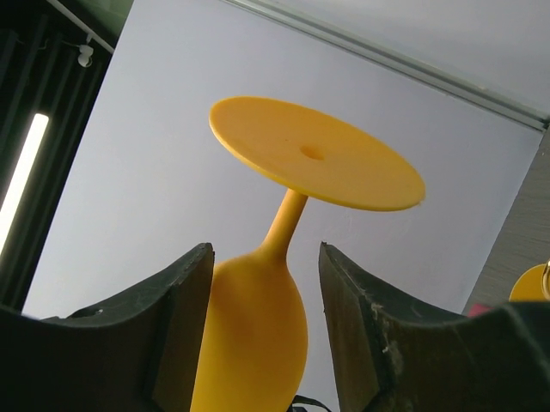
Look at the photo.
Can you see whether the point at (373, 75) or the point at (279, 354) is farther from the camera? Use a full sentence.
=> Comparing the point at (279, 354) and the point at (373, 75), the more distant object is the point at (373, 75).
What distance is the point at (368, 38) from the camera at? Use a full sentence.
=> The z-distance from the camera to the point at (368, 38) is 70.6 cm.
The point at (186, 354) vs the point at (434, 216), which is nearer the lens? Use a full sentence.
=> Of the point at (186, 354) and the point at (434, 216), nearest the camera position is the point at (186, 354).
Quick check: how far is the point at (279, 354) from the point at (434, 216)? Use a full sentence.
=> In the real scene, the point at (279, 354) and the point at (434, 216) are separated by 73.0 cm, point to point.
From the camera, how far is the point at (213, 184)? Use a full sentence.
=> From where the picture was taken, the point at (213, 184) is about 76.5 cm away.
